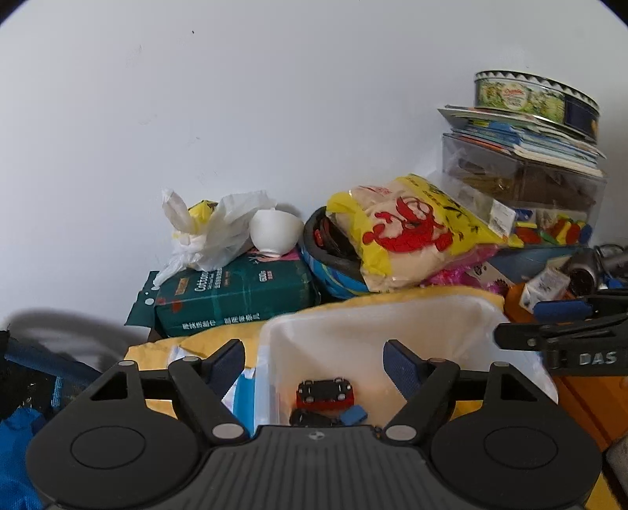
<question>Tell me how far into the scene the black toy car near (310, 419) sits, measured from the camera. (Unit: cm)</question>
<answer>Approx. 32.3 centimetres.</answer>
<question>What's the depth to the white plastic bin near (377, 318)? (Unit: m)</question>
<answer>Approx. 0.314 metres.</answer>
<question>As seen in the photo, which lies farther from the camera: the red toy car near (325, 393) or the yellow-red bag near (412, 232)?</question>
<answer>The yellow-red bag.</answer>
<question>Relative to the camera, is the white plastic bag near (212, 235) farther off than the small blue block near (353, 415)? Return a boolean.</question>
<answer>True</answer>
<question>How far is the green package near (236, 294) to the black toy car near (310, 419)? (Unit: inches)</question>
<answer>Approx. 8.6 inches.</answer>
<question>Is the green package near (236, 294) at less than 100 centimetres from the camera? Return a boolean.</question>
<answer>True</answer>
